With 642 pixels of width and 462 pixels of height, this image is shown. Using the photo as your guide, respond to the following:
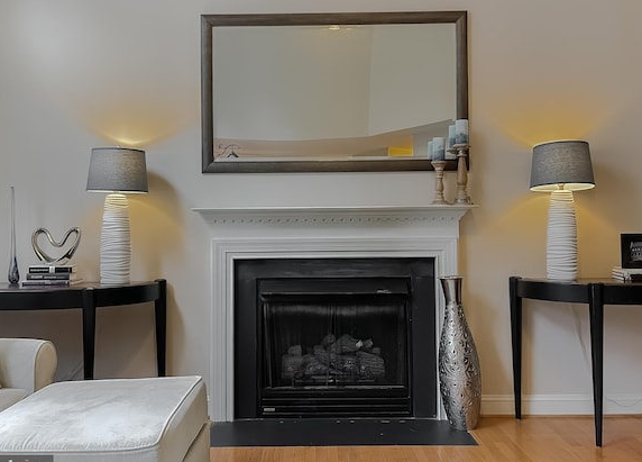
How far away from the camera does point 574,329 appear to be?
303 centimetres

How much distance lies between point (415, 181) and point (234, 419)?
5.27 ft

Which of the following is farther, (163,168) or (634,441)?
(163,168)

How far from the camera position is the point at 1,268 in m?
3.09

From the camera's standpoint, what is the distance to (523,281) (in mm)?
2850

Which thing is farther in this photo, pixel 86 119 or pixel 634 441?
pixel 86 119

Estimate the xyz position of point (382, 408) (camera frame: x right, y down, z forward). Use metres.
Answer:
(0.33, 0.95, 2.99)

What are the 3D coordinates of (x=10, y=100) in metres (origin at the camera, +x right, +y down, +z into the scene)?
(-1.72, -0.72, 3.10)

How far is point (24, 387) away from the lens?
214 centimetres

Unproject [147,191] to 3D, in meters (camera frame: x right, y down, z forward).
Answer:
(-0.93, -0.21, 2.99)

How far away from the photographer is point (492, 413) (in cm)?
301

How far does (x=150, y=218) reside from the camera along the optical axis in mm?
3087

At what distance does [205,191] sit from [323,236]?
70 centimetres

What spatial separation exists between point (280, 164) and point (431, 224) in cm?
88

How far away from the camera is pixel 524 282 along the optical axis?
2.84m

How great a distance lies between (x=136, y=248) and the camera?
3.09 meters

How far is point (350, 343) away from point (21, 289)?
5.44ft

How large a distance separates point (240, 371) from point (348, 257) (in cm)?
84

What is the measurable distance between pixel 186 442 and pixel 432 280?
1.65 metres

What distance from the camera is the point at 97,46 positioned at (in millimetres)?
3097
